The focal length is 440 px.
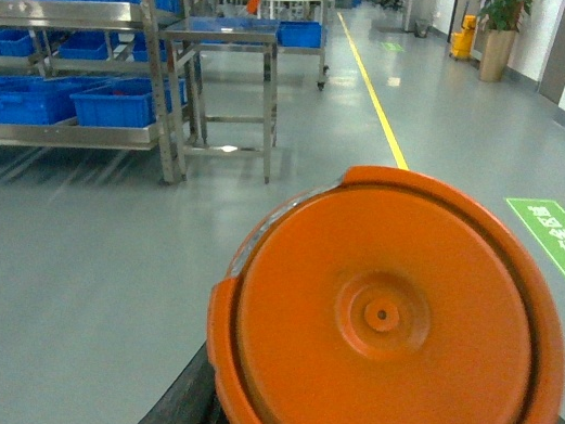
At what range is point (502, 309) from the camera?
0.212ft

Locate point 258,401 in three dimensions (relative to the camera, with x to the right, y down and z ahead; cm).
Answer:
(-0.4, 2.9, 6.5)

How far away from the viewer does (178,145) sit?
233.2 cm

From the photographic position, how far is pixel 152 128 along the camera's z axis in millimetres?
2161

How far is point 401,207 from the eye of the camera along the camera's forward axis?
6.7 centimetres

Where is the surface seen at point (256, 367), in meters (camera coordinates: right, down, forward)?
(-0.004, 0.024, 0.066)

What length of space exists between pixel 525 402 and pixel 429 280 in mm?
23

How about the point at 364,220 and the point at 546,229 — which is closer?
the point at 364,220

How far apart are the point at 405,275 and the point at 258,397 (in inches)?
1.14

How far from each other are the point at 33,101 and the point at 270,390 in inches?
95.96

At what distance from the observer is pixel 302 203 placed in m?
0.072

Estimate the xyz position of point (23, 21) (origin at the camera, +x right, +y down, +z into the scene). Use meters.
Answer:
(-1.086, -0.801, 1.854)

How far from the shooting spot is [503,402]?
64 millimetres

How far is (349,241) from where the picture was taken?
68 mm

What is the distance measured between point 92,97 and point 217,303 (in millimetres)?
2242

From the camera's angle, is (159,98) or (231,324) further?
(159,98)

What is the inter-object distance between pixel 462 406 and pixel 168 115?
98.91 inches

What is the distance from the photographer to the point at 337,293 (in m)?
0.068

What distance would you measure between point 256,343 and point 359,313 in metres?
0.017

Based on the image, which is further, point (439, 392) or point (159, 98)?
point (159, 98)

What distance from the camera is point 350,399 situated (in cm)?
6.6
